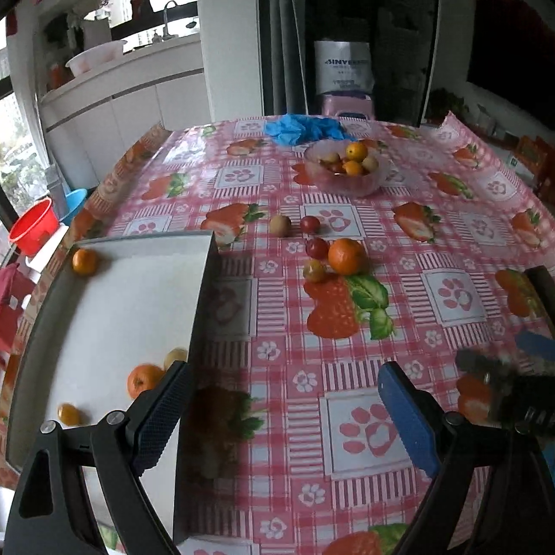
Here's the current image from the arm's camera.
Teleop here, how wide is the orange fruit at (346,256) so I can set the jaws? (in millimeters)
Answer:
40 millimetres
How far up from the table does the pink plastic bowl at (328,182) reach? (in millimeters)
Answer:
50 millimetres
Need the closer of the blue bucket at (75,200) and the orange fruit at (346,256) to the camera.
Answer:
the orange fruit
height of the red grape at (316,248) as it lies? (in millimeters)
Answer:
18 millimetres
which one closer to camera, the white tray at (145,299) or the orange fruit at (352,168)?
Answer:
the white tray
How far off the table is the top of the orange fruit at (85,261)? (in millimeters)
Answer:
35 millimetres
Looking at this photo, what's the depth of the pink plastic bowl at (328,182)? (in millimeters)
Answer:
322 millimetres
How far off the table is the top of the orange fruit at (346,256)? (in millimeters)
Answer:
32 millimetres
